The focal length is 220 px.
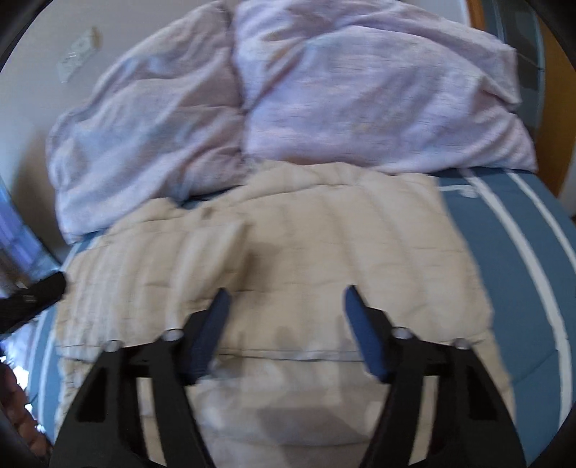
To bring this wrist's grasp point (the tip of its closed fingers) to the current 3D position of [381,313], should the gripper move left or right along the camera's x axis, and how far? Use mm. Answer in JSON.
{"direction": "right", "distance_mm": 41}

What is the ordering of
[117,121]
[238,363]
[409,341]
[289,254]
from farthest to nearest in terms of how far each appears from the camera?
[117,121], [289,254], [238,363], [409,341]

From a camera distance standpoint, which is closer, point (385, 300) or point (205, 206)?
point (385, 300)

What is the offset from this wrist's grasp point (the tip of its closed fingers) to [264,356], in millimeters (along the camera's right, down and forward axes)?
(-18, 54, 16)

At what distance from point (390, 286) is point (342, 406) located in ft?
0.302

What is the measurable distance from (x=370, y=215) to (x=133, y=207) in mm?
408

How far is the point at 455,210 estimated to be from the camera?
225 millimetres

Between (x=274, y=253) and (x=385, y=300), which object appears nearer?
(x=385, y=300)

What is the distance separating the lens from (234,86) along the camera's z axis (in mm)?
304

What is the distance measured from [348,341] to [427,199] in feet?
0.482

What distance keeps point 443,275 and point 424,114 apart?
0.757 feet

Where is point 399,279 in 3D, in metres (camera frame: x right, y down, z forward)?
(0.083, 0.034, 0.147)

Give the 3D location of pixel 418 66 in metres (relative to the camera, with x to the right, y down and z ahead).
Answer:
(0.173, -0.221, 0.189)

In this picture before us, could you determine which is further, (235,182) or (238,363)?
(235,182)

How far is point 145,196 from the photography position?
343 mm

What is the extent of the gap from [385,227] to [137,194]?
16.22 inches

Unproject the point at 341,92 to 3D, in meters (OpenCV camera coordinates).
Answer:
(0.071, -0.186, 0.243)

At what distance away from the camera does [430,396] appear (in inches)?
3.71

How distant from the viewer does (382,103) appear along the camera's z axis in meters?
0.238

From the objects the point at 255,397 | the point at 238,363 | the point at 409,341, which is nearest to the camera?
the point at 409,341

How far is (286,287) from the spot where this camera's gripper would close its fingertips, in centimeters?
4.8

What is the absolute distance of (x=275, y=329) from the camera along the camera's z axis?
15.8 centimetres

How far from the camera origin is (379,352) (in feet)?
0.225

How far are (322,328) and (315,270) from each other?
49 millimetres

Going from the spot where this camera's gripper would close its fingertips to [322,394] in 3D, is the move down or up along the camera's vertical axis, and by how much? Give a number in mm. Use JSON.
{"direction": "down", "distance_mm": 70}

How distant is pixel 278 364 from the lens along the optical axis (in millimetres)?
140

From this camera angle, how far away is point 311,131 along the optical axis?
11.41 inches
